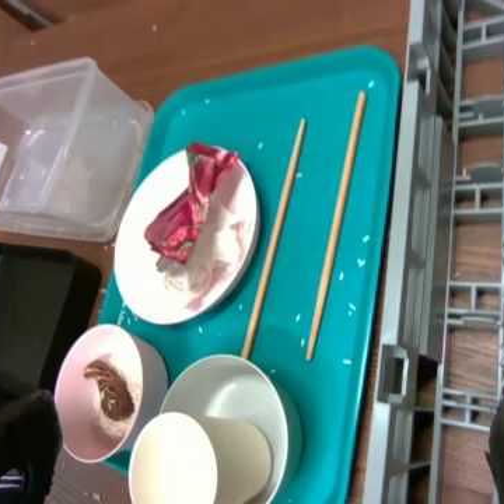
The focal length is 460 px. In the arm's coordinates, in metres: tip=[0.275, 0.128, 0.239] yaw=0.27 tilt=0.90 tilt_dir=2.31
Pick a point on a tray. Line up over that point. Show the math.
Tray: at (331, 409)
Spot straight below the gripper: (459, 416)
Error right in the image ≈ -0.092 m
Error up in the image ≈ 0.004 m
Image right, in the arm's axes = (cos(yaw), sin(yaw)) = (cos(0.27), sin(0.27)) = (0.964, 0.267)
Image up, in the arm's axes = (-sin(yaw), cos(yaw)) = (-0.267, 0.964)
Move = error right * image right + error up * image up = -0.092 * (0.964, 0.267) + 0.004 * (-0.267, 0.964) = (-0.090, -0.021) m
Target = tip + move = (0.275, 0.128) + (-0.090, -0.021) = (0.185, 0.107) m
Distance to move = sqrt((-0.090)^2 + (-0.021)^2) = 0.092 m
Lined up before moving (within 0.02 m)? 0.092 >= 0.02, so no
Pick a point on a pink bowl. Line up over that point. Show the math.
Pink bowl: at (111, 392)
Spot straight below the gripper: (459, 416)
Error right in the image ≈ -0.303 m
Error up in the image ≈ 0.019 m
Image right, in the arm's axes = (cos(yaw), sin(yaw)) = (cos(0.27), sin(0.27)) = (0.964, 0.267)
Image up, in the arm's axes = (-sin(yaw), cos(yaw)) = (-0.267, 0.964)
Move = error right * image right + error up * image up = -0.303 * (0.964, 0.267) + 0.019 * (-0.267, 0.964) = (-0.297, -0.063) m
Target = tip + move = (0.275, 0.128) + (-0.297, -0.063) = (-0.022, 0.065) m
Distance to move = sqrt((-0.297)^2 + (-0.063)^2) = 0.304 m
Lined up before moving (within 0.02 m)? 0.304 >= 0.02, so no
